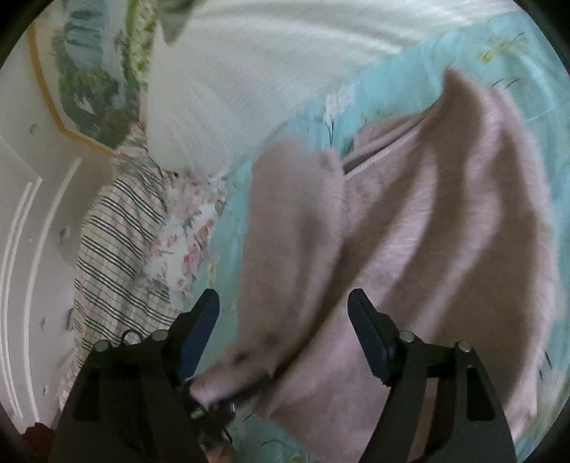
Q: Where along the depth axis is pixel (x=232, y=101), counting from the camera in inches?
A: 14.5 in
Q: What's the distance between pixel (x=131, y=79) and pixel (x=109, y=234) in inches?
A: 24.8 in
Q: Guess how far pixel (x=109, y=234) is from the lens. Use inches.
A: 23.3 in
